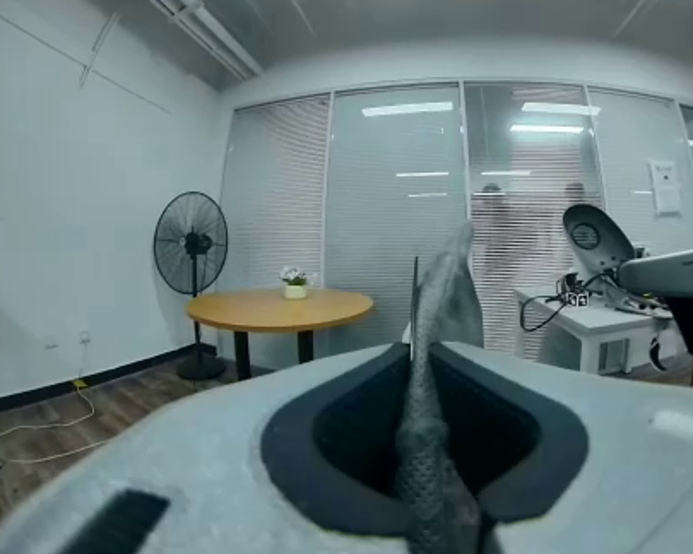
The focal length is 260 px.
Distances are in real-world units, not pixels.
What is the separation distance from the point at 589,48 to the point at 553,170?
1.40 meters

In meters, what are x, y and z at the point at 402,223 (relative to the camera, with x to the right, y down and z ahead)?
(0.398, -0.383, 1.797)

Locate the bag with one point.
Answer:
(447, 298)

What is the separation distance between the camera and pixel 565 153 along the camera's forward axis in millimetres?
1316

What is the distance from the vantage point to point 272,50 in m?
2.05

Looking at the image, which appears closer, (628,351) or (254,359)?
(628,351)

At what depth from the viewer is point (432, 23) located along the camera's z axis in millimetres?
1502

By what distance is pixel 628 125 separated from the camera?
1.05 m

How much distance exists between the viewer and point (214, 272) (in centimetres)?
216.2

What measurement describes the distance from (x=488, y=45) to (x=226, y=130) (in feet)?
8.43

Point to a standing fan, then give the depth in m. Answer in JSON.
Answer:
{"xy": [190, 247], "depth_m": 1.985}

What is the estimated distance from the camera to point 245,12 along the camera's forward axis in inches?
71.92

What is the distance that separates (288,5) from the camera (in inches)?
69.98

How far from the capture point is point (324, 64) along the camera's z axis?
1884mm

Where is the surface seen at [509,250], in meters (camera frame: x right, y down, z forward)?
(1.123, -0.149, 1.565)

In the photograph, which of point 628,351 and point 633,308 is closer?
point 633,308

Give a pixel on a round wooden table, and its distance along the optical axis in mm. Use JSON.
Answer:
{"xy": [290, 308], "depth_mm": 1321}

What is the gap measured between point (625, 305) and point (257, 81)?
3248mm

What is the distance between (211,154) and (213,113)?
424 millimetres

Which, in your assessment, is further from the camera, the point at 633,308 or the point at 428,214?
the point at 428,214
